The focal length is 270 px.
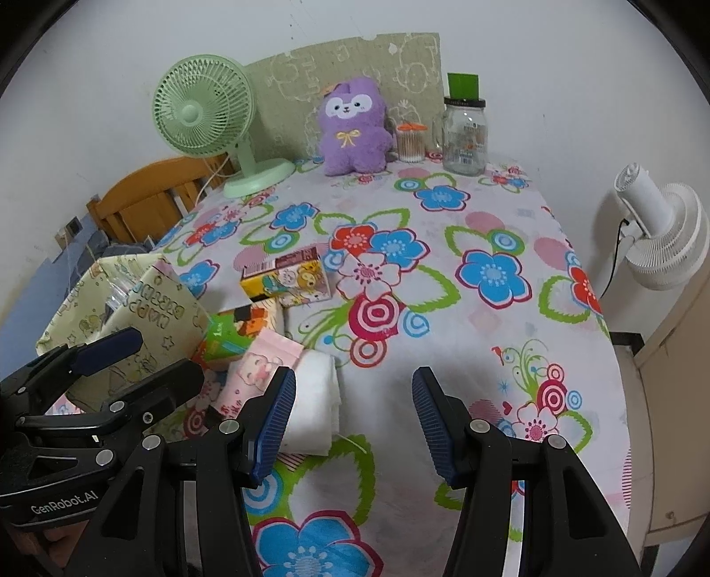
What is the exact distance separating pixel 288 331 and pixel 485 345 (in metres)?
0.171

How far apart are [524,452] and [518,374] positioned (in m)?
0.134

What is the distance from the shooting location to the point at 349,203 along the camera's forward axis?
1.280 ft

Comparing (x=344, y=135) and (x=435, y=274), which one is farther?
(x=344, y=135)

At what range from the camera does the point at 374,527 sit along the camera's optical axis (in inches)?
4.97

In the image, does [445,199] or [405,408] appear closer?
[405,408]

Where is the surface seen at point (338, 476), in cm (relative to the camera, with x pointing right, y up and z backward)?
(-0.9, -11.3, -15.3)

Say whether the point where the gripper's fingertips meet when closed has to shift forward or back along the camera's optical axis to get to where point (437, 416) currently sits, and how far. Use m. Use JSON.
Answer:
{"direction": "back", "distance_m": 0.045}

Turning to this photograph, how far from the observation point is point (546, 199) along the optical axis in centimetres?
51.5

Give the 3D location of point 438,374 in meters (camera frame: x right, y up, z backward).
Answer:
(0.064, -0.052, -0.193)

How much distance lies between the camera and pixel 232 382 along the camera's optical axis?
17.6 centimetres

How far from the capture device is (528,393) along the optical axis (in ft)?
0.543

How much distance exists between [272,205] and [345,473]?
16.49 inches

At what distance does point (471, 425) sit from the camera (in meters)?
0.075

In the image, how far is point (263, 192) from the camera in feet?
1.621

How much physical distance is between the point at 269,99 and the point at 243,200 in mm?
277

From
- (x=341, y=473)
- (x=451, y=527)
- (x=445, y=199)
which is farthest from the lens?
(x=445, y=199)

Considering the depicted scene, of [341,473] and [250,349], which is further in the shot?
[250,349]

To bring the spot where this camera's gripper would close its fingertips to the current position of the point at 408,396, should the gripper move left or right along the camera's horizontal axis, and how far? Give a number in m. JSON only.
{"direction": "right", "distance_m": 0.039}

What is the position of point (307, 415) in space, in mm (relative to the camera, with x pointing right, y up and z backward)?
(-29, -72, -165)

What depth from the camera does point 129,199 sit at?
0.741 metres

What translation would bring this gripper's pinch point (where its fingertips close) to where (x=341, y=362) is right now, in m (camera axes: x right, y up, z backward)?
(-0.010, -0.010, -0.084)

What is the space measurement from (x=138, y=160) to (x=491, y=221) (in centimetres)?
106.5

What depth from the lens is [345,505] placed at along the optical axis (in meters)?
0.139

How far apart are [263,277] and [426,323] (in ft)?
0.471

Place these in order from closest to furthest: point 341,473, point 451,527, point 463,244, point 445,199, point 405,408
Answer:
point 451,527, point 341,473, point 405,408, point 463,244, point 445,199

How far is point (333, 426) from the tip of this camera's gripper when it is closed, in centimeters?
6.7
